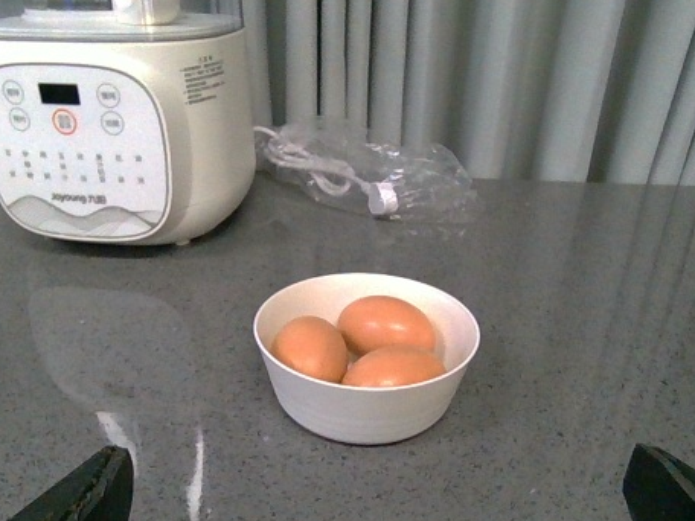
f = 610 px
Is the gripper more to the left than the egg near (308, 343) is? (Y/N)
N.
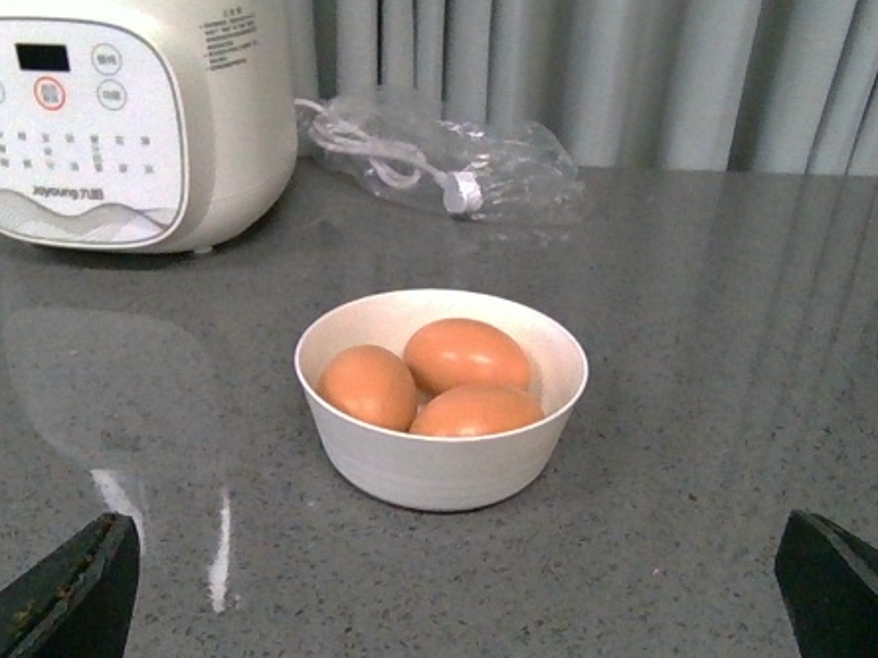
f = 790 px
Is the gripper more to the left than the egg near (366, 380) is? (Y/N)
N.
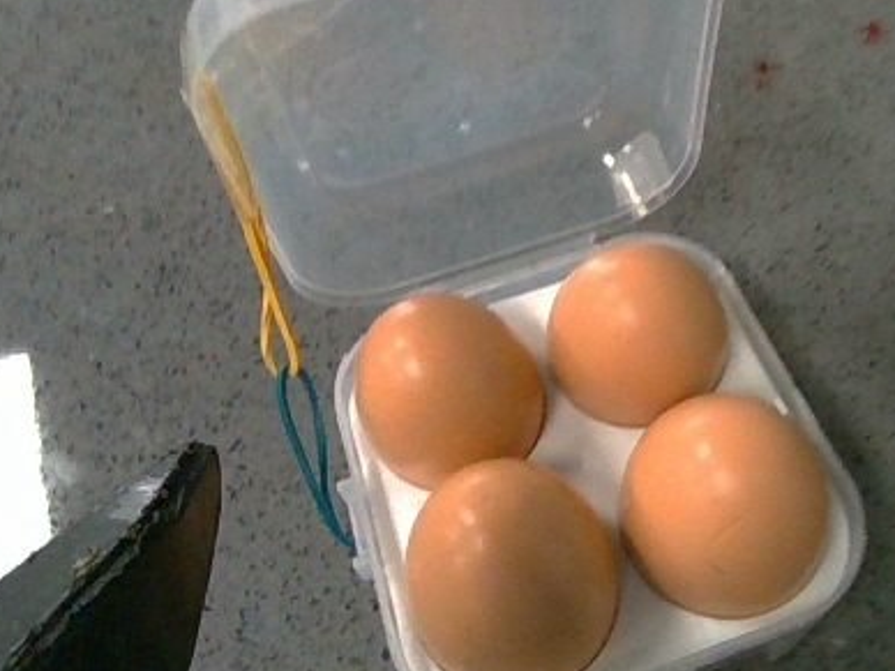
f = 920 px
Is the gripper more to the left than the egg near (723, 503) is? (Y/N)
Y.
